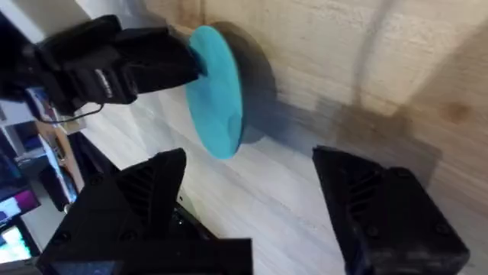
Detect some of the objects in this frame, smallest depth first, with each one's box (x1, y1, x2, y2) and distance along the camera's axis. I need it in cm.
computer monitor: [0, 187, 40, 225], 165.1 cm
computer monitor: [0, 223, 40, 264], 244.0 cm

